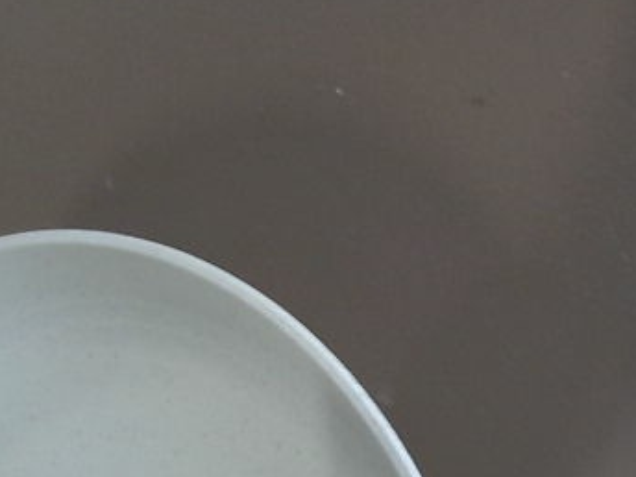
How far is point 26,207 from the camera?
32.9 centimetres

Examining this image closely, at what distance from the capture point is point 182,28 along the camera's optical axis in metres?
0.306

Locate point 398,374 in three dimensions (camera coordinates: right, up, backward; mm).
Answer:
(24, -41, -256)

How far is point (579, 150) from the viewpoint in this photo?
0.238 metres

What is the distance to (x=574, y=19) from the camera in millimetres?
243

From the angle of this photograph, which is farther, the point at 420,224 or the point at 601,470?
the point at 420,224

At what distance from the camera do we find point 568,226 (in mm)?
237

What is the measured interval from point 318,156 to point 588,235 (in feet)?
0.296

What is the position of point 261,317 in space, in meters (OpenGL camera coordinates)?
(-0.013, -0.018, -0.201)

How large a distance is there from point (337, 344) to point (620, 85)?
0.374ft

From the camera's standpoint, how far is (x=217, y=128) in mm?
295

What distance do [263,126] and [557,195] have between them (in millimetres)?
101

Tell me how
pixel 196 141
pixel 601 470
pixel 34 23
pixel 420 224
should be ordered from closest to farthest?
pixel 601 470
pixel 420 224
pixel 196 141
pixel 34 23

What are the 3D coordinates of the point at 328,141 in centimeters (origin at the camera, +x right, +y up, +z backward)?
(0.3, 3.1, -27.5)

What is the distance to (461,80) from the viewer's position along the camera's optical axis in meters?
0.257

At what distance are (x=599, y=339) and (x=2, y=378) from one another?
153 millimetres

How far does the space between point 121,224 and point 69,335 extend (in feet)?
0.358

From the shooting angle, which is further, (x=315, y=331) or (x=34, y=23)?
(x=34, y=23)

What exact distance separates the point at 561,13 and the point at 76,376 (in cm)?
16.4

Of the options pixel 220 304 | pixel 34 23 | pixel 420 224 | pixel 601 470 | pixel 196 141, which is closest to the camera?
pixel 220 304

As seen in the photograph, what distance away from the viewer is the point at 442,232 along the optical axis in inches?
10.02

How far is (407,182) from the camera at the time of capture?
0.858 ft
